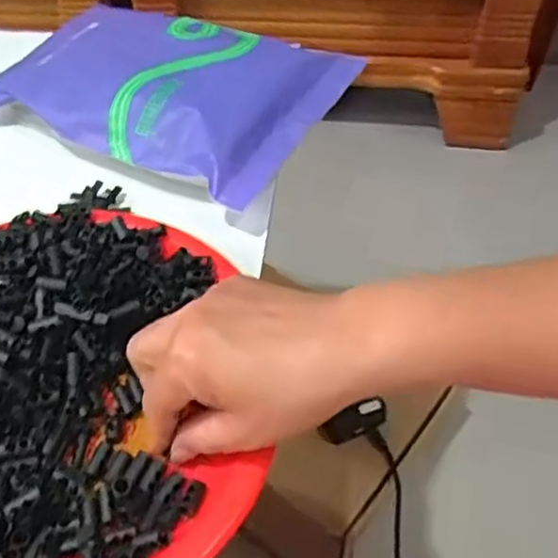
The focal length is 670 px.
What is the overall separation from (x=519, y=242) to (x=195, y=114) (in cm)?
129.9

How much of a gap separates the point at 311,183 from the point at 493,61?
1.451 ft

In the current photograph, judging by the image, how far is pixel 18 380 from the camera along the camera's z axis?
0.355m

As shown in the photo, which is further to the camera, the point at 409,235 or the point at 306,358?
the point at 409,235

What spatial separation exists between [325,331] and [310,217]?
1.233 metres

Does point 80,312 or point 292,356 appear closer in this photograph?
point 292,356

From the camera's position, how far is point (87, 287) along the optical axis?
1.289 feet

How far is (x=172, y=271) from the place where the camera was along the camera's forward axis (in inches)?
16.50

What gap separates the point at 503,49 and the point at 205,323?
1.108 meters

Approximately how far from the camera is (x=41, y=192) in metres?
0.737

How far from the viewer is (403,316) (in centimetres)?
31.4

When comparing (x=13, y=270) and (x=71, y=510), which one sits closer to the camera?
(x=71, y=510)

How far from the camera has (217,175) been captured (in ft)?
1.552

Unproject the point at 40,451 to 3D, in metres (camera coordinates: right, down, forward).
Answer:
(-0.123, 0.088, 0.350)

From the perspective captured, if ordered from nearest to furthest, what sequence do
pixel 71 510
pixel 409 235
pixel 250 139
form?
1. pixel 71 510
2. pixel 250 139
3. pixel 409 235

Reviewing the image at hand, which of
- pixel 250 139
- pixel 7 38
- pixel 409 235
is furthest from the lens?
pixel 409 235

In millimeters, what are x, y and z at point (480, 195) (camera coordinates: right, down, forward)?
(444, -192, 1558)

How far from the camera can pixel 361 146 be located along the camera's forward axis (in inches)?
56.60

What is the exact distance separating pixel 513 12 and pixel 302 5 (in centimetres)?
36.4

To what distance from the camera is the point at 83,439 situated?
36.5 centimetres

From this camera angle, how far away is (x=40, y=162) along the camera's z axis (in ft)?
2.371

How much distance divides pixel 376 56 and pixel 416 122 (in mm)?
183

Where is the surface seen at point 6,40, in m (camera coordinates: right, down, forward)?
(-0.295, -0.256, 0.674)
